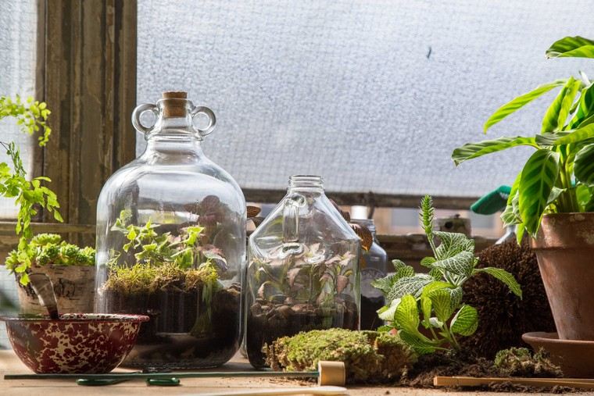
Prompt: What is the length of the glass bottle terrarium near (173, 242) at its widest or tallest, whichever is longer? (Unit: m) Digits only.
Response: 0.33

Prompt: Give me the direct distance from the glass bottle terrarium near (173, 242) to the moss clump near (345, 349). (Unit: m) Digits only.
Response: 0.28

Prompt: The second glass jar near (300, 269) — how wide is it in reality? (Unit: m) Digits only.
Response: 0.14

